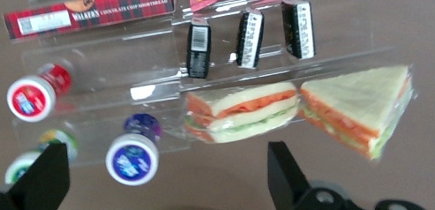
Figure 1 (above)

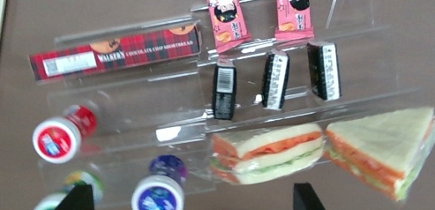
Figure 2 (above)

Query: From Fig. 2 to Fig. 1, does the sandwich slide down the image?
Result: no
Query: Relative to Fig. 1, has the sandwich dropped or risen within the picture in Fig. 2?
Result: dropped
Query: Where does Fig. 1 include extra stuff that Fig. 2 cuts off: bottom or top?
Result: bottom
